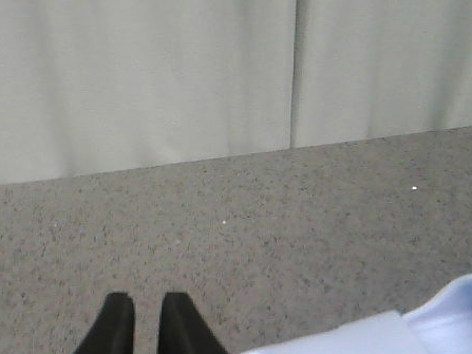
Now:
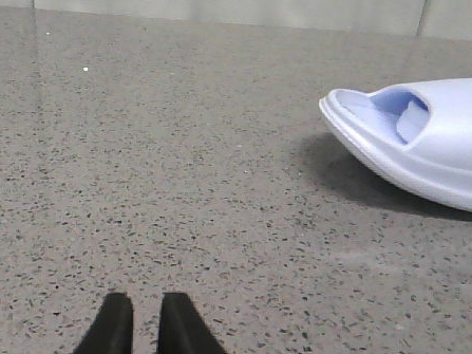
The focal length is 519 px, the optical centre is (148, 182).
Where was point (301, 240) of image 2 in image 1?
out of view
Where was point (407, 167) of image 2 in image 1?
out of view
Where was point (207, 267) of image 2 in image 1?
out of view
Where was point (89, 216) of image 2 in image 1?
out of view
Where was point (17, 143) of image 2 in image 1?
out of view
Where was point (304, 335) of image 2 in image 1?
out of view
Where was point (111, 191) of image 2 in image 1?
out of view
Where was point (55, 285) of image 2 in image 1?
out of view
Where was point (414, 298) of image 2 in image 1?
out of view
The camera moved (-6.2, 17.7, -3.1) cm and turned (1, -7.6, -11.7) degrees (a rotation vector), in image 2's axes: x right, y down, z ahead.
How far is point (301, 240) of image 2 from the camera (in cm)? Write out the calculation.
Match in image 1: out of view, so can't triangulate
Depth ≈ 24.5 cm
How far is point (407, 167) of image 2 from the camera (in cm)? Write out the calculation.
Match in image 1: out of view, so can't triangulate
Depth ≈ 24.9 cm
